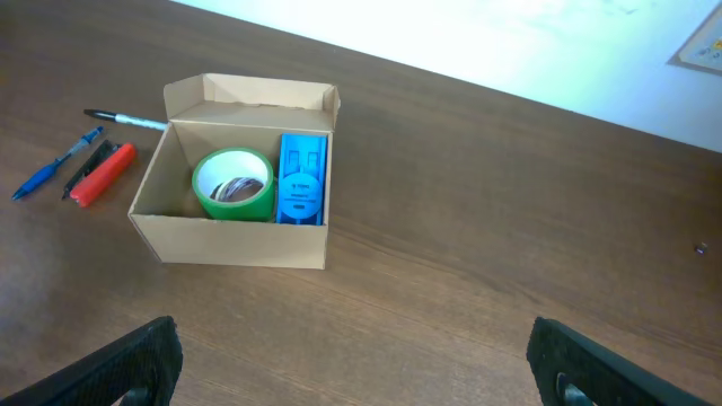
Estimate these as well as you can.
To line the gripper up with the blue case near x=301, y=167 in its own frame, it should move 6.9 centimeters to the left and 7.2 centimeters down.
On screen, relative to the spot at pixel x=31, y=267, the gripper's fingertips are lower.
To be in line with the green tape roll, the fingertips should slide 15.2 centimeters to the left.
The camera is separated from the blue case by 43.4 centimeters.
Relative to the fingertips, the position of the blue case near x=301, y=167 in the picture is higher.
